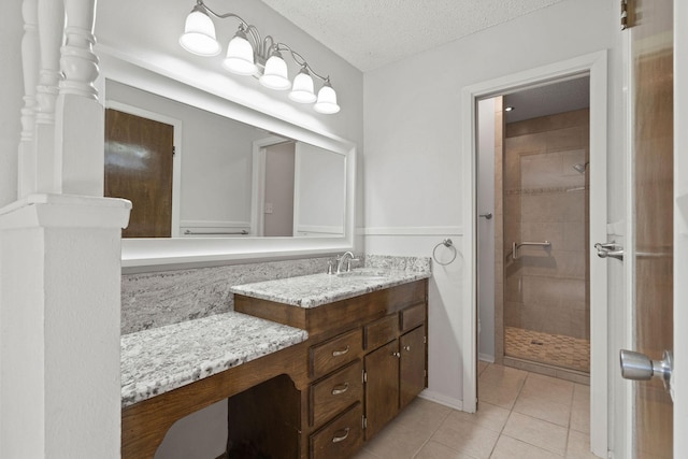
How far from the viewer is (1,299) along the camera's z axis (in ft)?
2.53

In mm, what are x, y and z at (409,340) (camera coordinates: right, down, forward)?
(406, 691, 1992)

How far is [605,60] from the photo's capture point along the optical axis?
1678 mm

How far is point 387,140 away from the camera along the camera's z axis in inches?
95.8

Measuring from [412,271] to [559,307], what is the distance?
1887 millimetres

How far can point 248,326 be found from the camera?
4.42 feet

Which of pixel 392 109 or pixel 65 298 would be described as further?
pixel 392 109

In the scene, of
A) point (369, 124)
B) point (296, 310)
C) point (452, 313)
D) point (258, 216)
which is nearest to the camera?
point (296, 310)

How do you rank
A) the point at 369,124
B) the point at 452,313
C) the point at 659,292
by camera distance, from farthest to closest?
the point at 369,124 > the point at 452,313 > the point at 659,292

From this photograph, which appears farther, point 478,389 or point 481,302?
point 481,302

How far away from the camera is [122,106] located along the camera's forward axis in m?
1.26

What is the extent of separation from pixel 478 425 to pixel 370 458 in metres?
0.73

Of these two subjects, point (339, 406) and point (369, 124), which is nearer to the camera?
point (339, 406)

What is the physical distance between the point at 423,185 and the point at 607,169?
1.01 metres

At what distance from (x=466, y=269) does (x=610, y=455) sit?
1152 millimetres

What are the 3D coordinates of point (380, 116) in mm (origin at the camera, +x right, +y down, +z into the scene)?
(279, -875, 2473)

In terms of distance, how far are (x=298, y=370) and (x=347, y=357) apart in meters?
0.32

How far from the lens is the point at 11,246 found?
0.71 meters

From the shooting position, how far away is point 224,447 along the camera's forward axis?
1.57 m

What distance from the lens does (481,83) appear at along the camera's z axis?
204cm

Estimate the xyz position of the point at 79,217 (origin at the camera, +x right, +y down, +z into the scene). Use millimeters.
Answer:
(-452, -20, 544)

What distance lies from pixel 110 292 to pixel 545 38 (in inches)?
94.2

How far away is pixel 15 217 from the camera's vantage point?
24.3 inches
